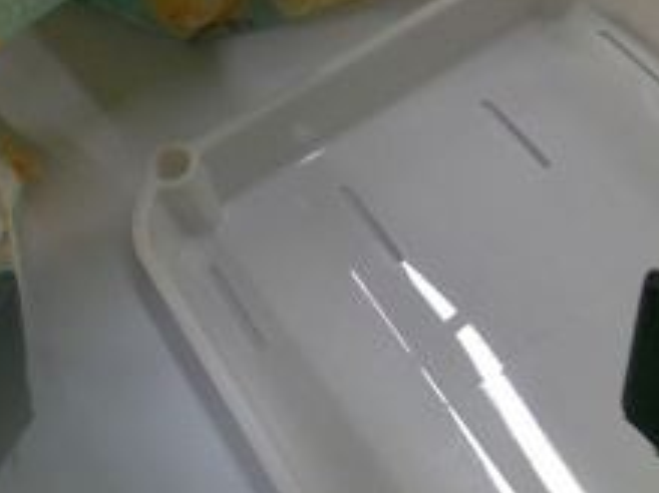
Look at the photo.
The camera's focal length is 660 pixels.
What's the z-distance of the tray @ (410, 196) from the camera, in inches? 9
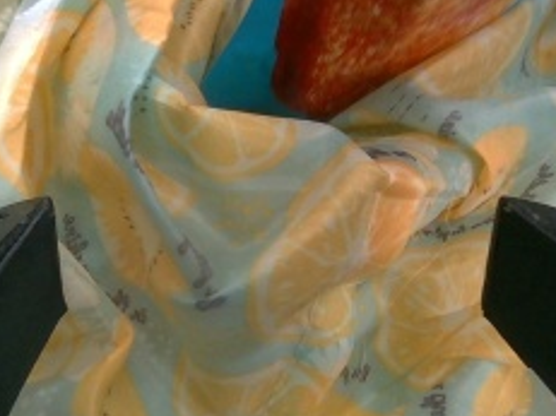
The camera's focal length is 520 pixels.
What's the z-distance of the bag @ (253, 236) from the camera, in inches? 4
